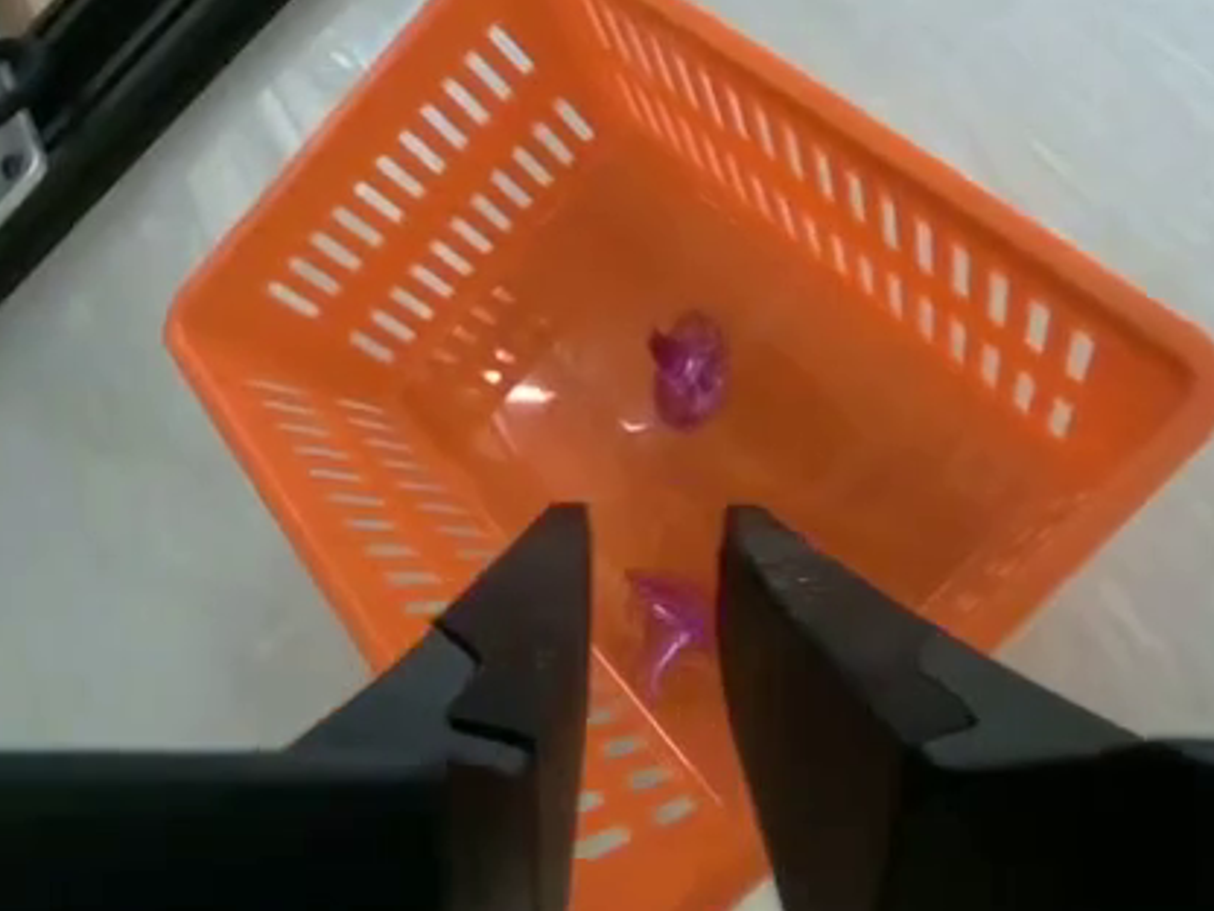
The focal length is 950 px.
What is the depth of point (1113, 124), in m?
0.182
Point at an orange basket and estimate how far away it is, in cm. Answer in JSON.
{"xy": [582, 173], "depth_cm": 22.6}
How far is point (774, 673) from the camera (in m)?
0.084
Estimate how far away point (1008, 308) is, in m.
0.140
